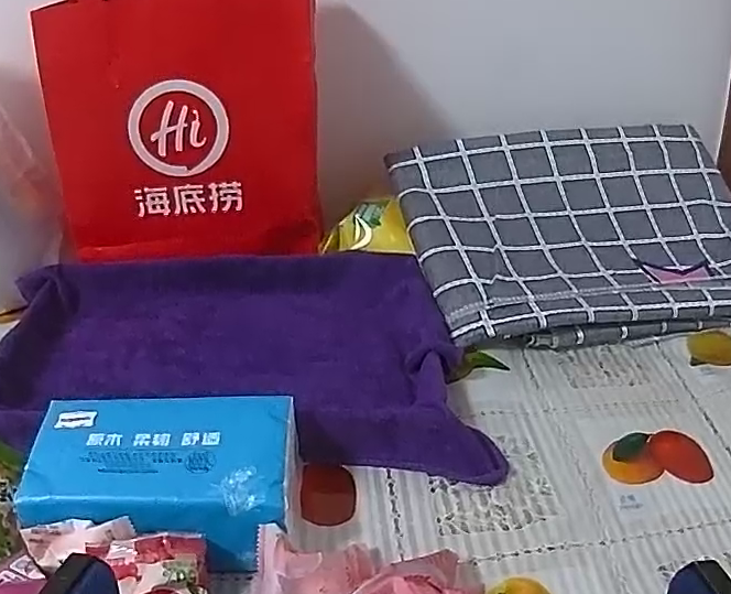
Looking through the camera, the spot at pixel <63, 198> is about 55.2 centimeters away.
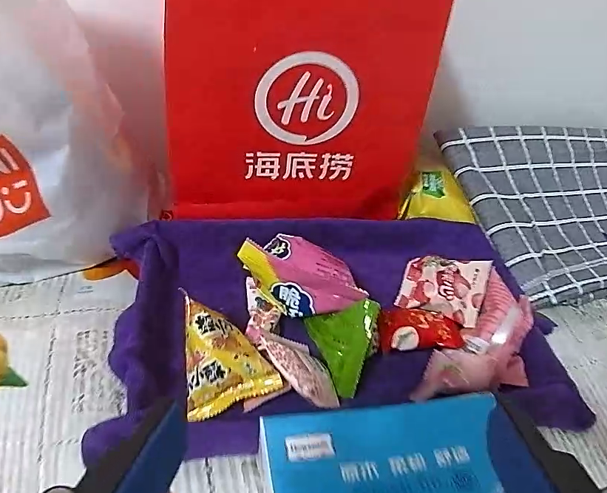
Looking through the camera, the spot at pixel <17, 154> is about 28.8 centimeters away.
